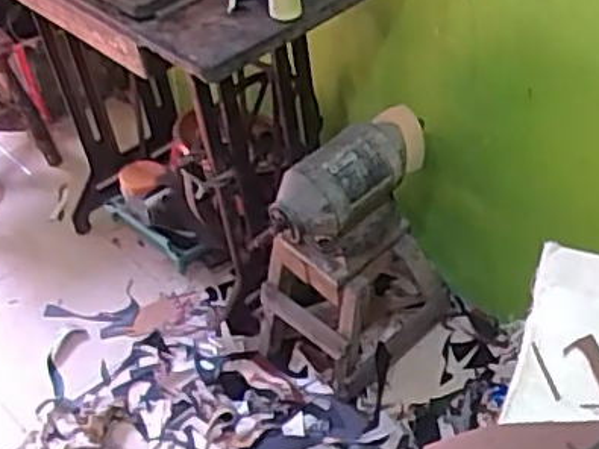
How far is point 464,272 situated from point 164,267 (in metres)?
0.68

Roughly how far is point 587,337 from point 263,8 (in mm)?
752

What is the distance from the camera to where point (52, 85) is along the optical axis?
8.259ft

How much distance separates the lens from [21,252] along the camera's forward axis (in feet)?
7.15

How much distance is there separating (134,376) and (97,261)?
1.290 feet

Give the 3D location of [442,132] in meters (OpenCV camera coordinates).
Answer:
(0.260, -0.166, 1.548)

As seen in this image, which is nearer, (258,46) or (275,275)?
(258,46)

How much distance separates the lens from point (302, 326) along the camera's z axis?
160.3 centimetres

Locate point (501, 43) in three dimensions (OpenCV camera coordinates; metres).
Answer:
(0.331, -0.297, 1.395)

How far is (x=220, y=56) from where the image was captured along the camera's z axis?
121.3cm

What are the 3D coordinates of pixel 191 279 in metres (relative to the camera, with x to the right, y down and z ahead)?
(-0.235, 0.124, 1.933)

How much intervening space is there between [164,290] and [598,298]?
4.268ft

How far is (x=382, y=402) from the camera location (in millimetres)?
1638

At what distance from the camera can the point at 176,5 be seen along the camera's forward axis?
4.237 feet

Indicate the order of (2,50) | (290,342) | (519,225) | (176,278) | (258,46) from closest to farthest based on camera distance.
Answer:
(258,46) → (519,225) → (290,342) → (176,278) → (2,50)

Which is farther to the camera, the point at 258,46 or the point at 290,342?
the point at 290,342

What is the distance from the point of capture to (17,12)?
7.555 ft

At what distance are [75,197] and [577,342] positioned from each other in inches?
64.17

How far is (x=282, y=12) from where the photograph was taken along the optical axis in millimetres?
1265

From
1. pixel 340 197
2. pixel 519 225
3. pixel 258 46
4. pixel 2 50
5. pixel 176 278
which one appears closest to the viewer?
pixel 258 46

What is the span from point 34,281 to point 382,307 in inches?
33.53

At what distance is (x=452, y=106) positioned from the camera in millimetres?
1508

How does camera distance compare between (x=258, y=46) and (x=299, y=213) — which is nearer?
(x=258, y=46)
